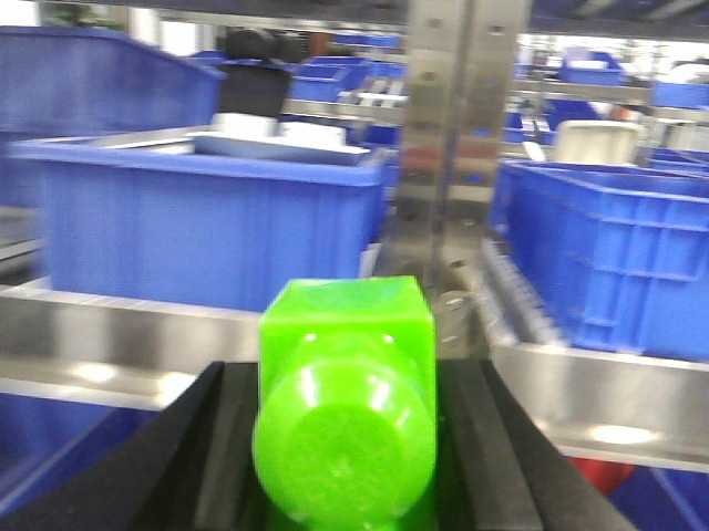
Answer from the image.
estimated depth of the green block at pixel (343, 366) (inches) = 3.5
point (476, 141) depth value (inches) = 22.3
point (470, 507) depth (from camera) (inches) = 3.0
